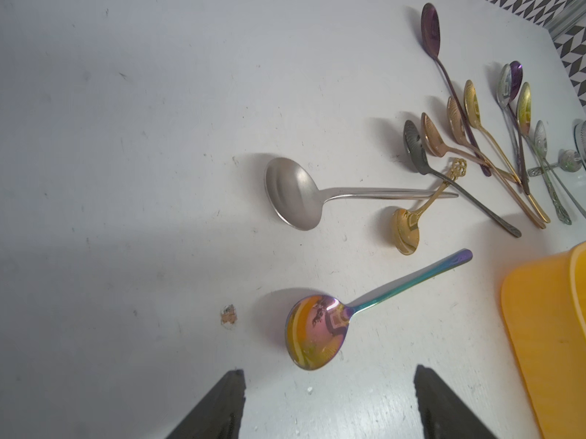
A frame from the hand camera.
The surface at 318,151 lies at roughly 0.210 metres from the camera.
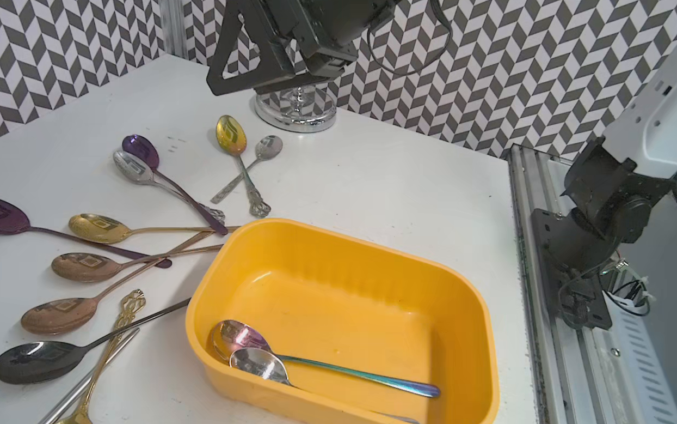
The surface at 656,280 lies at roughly 0.512 metres from the camera.
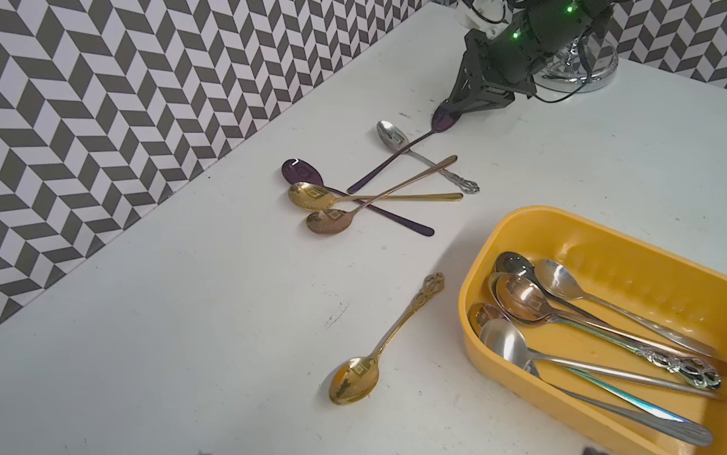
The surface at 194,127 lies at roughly 0.517 metres from the camera.
